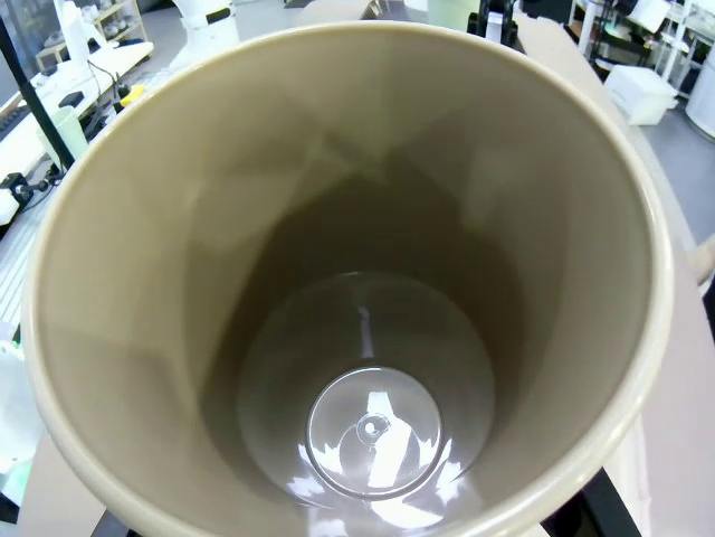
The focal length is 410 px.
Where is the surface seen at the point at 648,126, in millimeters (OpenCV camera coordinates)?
(1879, -993, 2077)

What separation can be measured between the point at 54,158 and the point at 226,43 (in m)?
0.431

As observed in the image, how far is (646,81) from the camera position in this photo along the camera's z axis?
6.084ft

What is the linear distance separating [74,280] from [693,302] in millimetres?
445

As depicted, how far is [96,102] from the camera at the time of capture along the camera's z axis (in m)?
0.793

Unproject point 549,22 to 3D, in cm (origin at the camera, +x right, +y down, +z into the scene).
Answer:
(42.0, -57.5, 72.2)

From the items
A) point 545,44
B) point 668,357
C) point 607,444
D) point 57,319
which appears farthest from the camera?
point 545,44

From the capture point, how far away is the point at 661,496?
20.6 cm

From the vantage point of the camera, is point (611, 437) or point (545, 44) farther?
point (545, 44)

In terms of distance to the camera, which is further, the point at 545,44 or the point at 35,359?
the point at 545,44

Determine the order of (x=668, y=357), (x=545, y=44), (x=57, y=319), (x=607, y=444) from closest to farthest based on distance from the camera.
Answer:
(x=607, y=444) < (x=57, y=319) < (x=668, y=357) < (x=545, y=44)

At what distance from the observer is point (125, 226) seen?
103mm

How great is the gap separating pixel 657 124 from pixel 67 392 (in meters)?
3.095

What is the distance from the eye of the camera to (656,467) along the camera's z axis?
0.723 feet

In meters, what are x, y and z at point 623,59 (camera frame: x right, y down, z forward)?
(1.874, -1.565, 2.188)

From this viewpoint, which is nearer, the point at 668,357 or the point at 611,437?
the point at 611,437

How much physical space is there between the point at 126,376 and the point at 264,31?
11.638 ft

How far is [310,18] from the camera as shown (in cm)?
71.5

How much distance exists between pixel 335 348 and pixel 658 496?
10.32 inches

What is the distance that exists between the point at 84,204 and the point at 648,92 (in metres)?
2.650

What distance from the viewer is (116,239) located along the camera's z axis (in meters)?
0.100

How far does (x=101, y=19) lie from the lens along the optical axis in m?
2.125

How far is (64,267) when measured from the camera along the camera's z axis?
80mm
